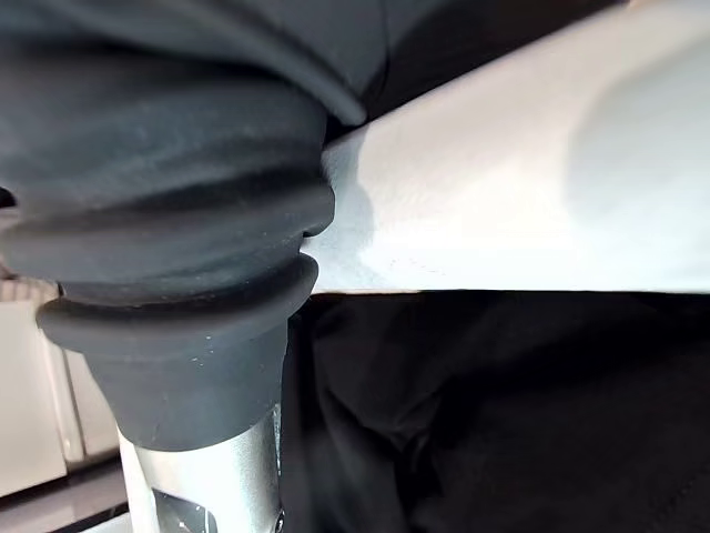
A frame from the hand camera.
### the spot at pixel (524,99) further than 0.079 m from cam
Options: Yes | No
No

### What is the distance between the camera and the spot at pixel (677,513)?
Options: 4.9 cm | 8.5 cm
8.5 cm

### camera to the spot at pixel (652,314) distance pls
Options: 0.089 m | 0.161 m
0.089 m

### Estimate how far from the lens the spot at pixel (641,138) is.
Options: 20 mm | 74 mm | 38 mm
38 mm

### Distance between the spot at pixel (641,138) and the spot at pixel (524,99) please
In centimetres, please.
1.4 cm

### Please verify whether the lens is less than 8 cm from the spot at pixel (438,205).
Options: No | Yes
Yes

